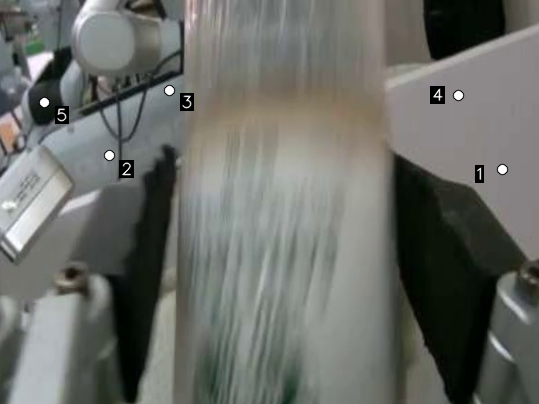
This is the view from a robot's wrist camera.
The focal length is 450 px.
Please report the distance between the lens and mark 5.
approx. 181.7 cm
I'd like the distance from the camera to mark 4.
approx. 54.2 cm
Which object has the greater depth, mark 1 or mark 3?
mark 3
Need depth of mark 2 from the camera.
approx. 88.7 cm
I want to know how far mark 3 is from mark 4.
approx. 57.8 cm
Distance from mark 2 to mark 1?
approx. 68.6 cm
